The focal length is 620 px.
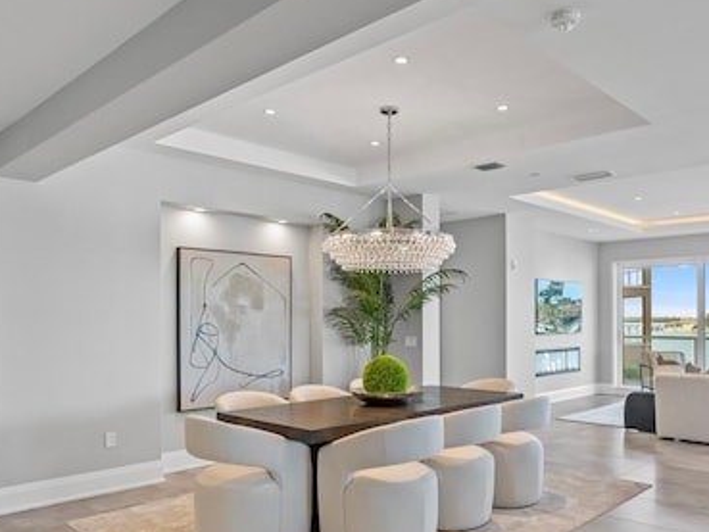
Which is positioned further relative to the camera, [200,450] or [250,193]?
[250,193]

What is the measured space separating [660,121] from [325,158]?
3.06 metres

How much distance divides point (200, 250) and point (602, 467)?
4219mm

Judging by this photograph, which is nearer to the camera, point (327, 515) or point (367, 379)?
point (327, 515)

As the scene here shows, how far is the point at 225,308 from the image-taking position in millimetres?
6055

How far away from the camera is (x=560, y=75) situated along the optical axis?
417cm

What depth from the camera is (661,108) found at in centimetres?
399

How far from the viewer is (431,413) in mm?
4122

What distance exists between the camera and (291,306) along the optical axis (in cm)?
650

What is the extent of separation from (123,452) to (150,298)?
1282 mm

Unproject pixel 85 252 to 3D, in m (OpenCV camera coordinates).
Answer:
(-2.10, -0.09, 5.11)

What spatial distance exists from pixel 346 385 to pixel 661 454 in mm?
3312

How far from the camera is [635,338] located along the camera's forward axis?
36.3 feet

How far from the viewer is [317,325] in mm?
6517

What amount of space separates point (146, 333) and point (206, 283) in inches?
32.1

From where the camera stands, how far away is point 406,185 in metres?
6.48

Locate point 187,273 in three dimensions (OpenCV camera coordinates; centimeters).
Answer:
(-152, 9, 587)

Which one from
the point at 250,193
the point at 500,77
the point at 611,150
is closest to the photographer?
the point at 500,77

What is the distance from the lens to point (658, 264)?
1088 cm

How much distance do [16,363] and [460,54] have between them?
12.5 feet

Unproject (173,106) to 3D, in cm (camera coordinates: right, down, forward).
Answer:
(-92, -81, 339)

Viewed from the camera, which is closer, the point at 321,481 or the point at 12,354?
the point at 321,481

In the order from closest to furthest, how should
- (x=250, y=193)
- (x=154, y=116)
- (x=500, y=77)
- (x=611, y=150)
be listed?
(x=154, y=116) → (x=500, y=77) → (x=611, y=150) → (x=250, y=193)
